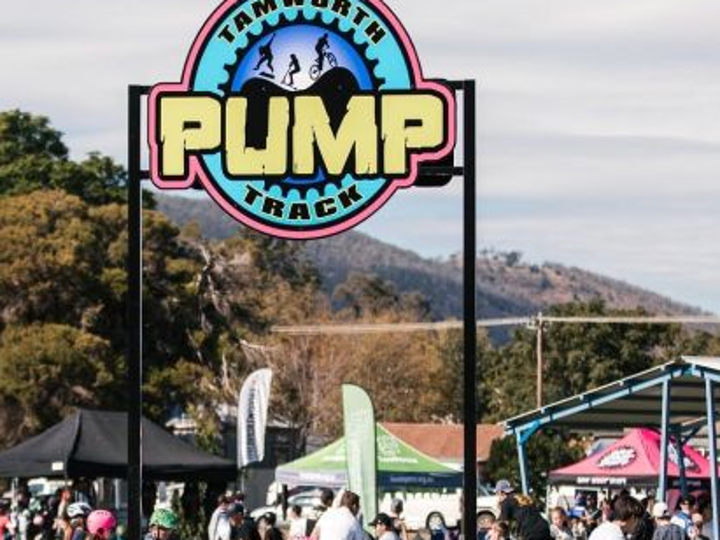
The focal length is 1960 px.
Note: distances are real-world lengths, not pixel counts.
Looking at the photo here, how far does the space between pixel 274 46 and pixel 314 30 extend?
0.84 ft

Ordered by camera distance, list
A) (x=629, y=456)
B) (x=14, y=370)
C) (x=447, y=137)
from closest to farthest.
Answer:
(x=447, y=137)
(x=629, y=456)
(x=14, y=370)

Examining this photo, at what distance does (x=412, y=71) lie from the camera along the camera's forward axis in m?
11.5

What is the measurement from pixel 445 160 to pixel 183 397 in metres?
54.7

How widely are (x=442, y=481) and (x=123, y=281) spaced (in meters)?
24.1

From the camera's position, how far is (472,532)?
10923 mm

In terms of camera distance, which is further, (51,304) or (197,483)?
(51,304)

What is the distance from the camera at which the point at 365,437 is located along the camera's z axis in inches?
1239

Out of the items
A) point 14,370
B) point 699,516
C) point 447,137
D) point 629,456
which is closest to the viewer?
point 447,137

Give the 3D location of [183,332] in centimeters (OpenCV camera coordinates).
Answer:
(-603, 212, 6677)

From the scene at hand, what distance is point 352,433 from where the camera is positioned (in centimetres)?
3168

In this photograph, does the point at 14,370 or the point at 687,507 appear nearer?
the point at 687,507

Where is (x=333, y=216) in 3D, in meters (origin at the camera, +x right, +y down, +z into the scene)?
(-0.15, -0.31, 11.50)

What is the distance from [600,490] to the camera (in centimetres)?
5177

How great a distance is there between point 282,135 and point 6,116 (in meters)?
63.9

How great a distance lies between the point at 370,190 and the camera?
11.5 m

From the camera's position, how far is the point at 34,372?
6134cm

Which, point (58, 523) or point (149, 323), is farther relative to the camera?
point (149, 323)

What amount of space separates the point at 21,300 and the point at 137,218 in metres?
53.6

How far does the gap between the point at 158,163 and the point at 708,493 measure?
24.0 meters

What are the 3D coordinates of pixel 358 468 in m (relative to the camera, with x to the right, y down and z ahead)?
(-0.03, 3.20, 31.56)

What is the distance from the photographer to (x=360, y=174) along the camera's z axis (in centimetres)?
1148

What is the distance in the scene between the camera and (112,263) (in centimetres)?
6564
